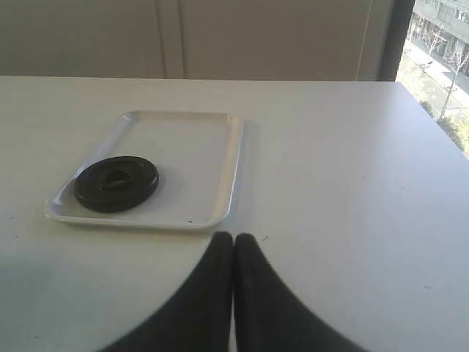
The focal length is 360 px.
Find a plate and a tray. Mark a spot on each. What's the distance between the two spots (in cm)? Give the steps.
Plate: pixel (116, 183), depth ≈ 40.7 cm
Tray: pixel (198, 149), depth ≈ 48.4 cm
Gap across the image ≈ 9.4 cm
Depth gap = 48.4 − 40.7 = 7.7 cm
Distance = √(gap across the image² + depth gap²) = √(9.4² + 7.7²) = 12.2 cm
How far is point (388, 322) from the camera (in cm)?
26.7
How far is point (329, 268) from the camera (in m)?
0.310
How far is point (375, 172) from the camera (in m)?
0.425
